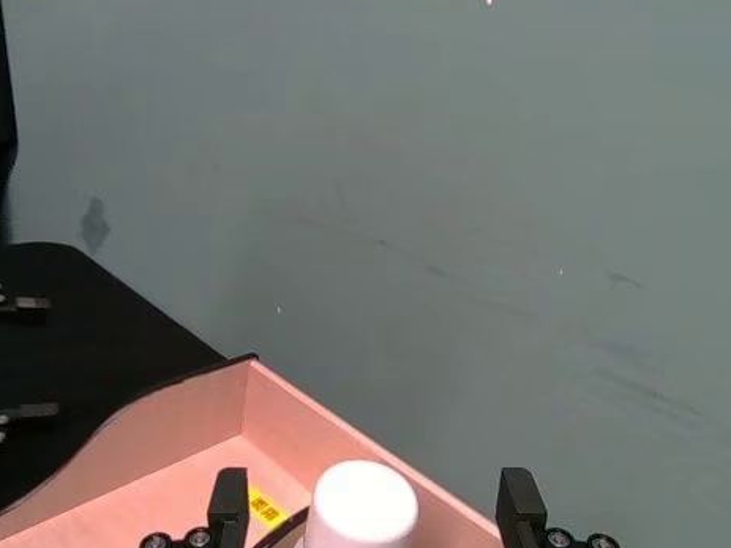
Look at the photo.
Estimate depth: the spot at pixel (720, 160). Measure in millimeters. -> 325 millimeters
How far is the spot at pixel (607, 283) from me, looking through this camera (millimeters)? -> 374 millimeters
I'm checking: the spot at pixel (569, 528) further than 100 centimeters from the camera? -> No
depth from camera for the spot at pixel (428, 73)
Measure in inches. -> 16.8 inches
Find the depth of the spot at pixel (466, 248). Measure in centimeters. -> 43.2 centimeters
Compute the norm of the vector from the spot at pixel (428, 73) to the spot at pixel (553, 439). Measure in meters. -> 0.260 meters
